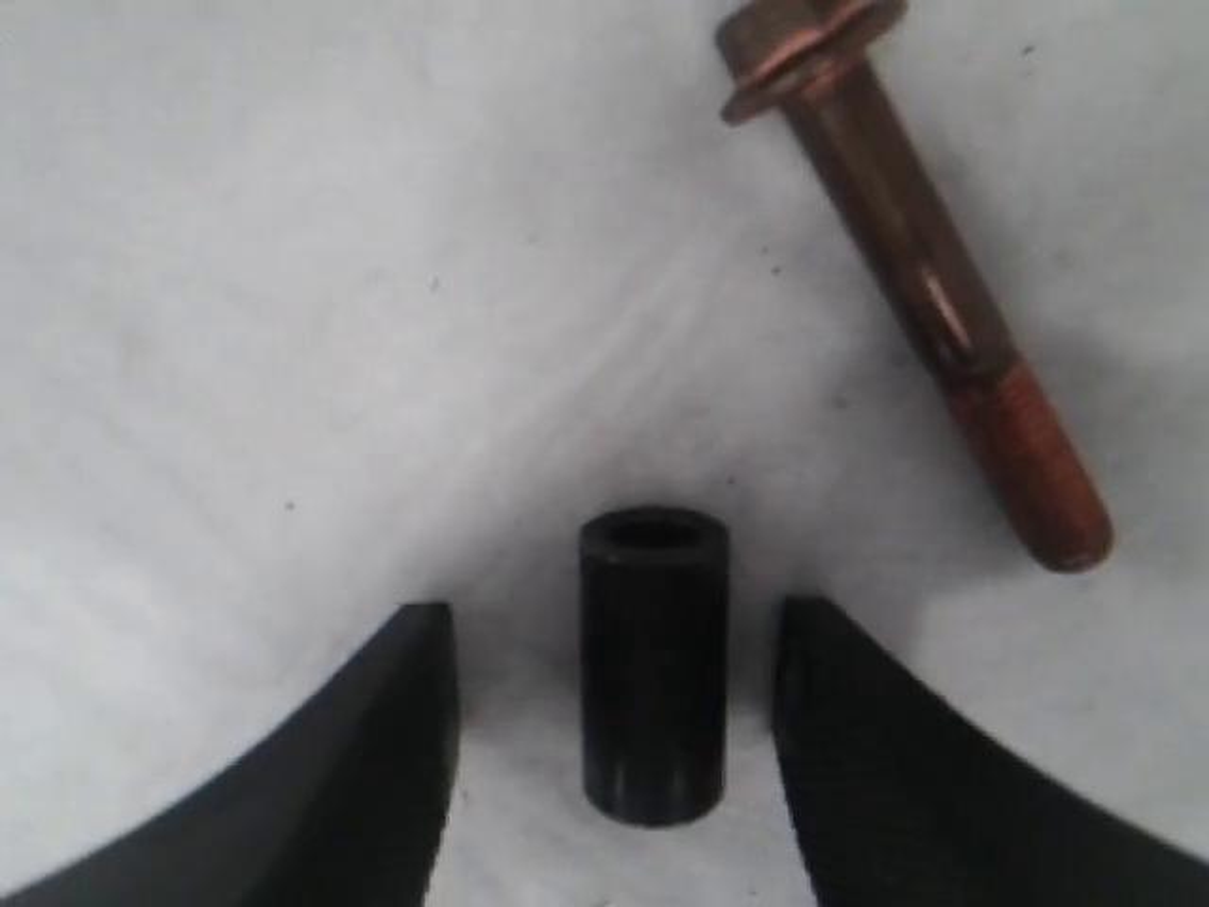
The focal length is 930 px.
the black sleeve width (cm): 1.7
depth reading for the copper bolt (cm): 10.5
real distance the black sleeve @ [650, 692] to the copper bolt @ [905, 284] (cm): 5.4
length of the black sleeve (cm): 3.8
